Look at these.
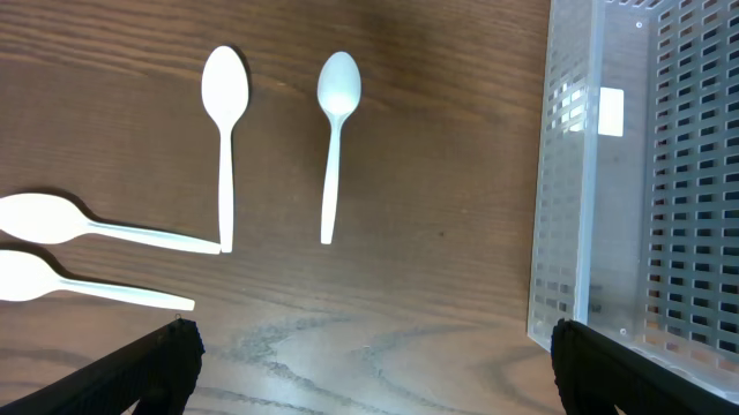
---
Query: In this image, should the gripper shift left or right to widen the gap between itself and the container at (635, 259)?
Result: Left.
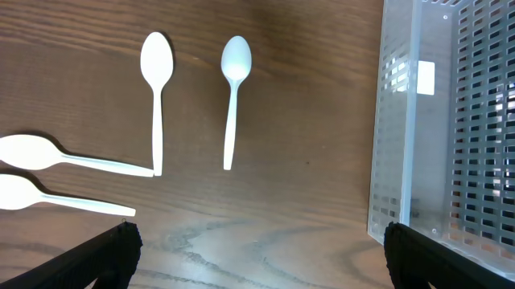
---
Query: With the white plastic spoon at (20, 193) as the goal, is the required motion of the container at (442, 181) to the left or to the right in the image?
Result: Left.
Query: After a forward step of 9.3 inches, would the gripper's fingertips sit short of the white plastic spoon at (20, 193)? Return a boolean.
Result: False
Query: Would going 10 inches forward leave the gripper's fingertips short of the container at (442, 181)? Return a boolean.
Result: False
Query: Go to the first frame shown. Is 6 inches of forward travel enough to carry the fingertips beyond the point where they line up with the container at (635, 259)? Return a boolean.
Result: False
